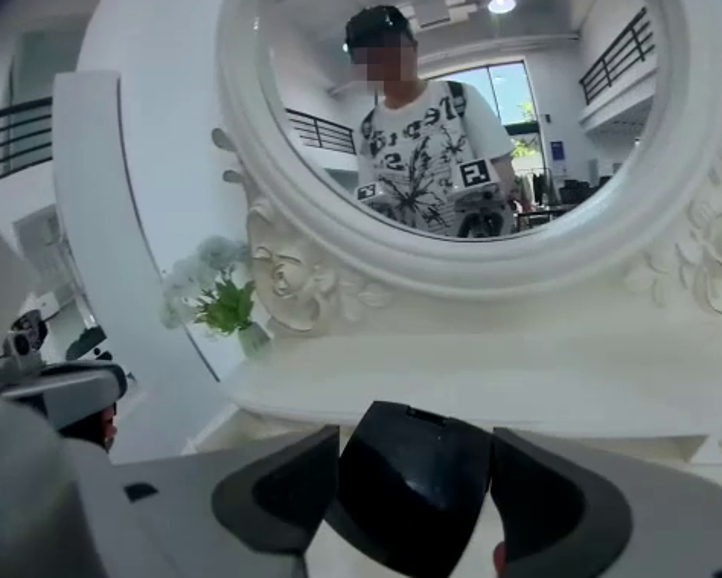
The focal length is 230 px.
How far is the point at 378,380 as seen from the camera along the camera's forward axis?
0.214 metres

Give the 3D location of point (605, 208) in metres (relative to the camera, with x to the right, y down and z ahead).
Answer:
(0.200, -0.077, 0.124)

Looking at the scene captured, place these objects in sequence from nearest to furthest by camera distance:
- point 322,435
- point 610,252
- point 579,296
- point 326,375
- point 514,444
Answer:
point 514,444
point 322,435
point 610,252
point 579,296
point 326,375

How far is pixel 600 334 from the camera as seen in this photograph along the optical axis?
0.475ft

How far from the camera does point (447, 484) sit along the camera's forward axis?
7.3 centimetres

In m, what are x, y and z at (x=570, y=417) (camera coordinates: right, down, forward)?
(0.135, 0.084, 0.098)

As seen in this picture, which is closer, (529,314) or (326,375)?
(529,314)

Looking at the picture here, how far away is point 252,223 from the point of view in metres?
0.309

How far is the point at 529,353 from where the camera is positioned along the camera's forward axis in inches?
6.73

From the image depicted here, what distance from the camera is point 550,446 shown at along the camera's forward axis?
0.188 ft

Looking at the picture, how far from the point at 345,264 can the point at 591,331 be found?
0.903ft

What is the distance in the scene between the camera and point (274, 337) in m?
0.399

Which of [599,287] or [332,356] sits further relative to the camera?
[332,356]

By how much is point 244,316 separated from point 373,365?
0.253m

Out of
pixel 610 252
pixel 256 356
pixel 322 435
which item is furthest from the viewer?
pixel 256 356

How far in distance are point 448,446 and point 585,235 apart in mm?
191

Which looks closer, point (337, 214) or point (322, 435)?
point (322, 435)

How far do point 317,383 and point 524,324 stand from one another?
0.751ft

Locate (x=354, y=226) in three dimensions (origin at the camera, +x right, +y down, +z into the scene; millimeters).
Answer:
(-8, -62, 232)

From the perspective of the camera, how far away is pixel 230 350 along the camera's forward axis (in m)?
0.590

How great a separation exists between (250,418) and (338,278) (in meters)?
0.237

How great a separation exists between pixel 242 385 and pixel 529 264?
36.4 centimetres

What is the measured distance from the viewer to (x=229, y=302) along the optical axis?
1.172ft
